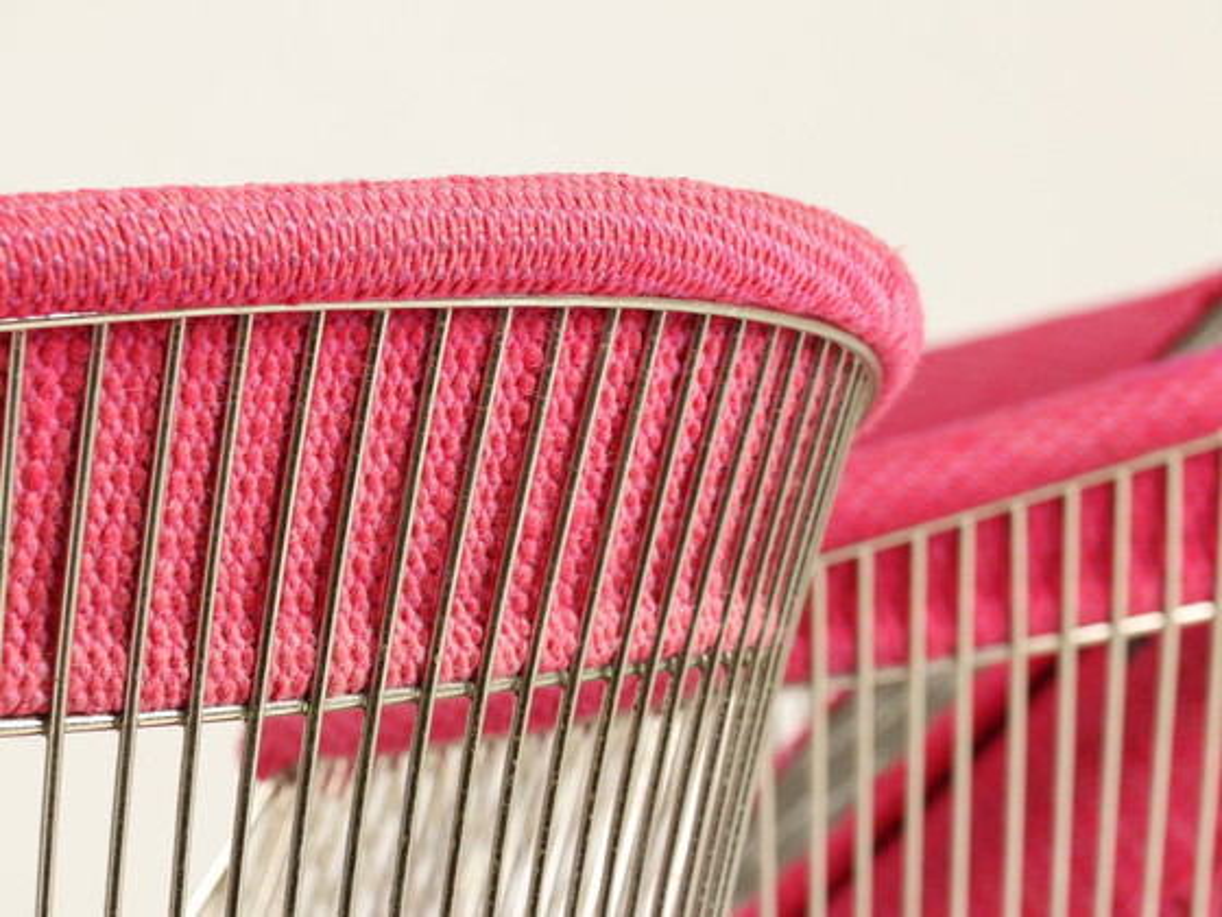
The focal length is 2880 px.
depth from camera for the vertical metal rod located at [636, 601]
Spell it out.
one hundred twenty-nine centimetres
